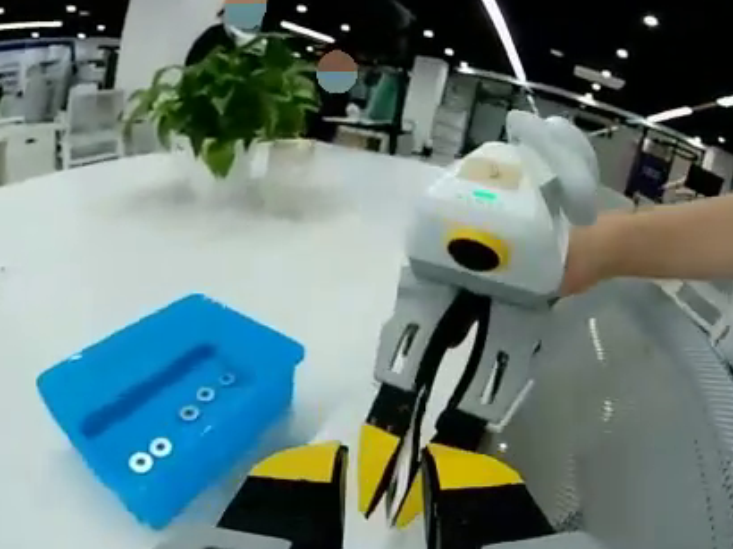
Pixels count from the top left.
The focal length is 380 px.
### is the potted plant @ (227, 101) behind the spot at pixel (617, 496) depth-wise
yes

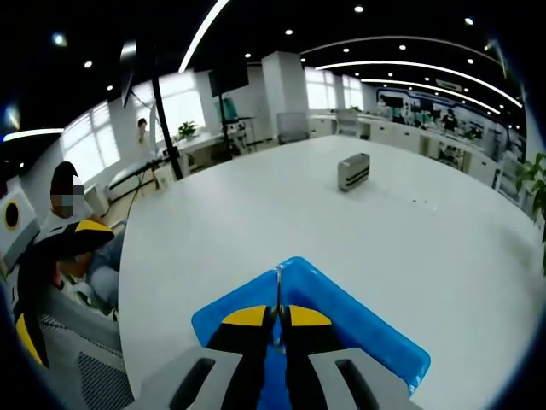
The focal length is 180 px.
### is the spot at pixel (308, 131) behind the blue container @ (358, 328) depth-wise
yes

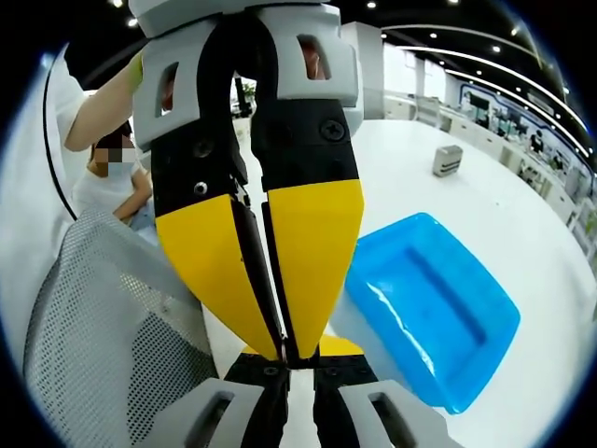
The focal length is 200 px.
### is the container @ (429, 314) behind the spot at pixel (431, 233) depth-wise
no

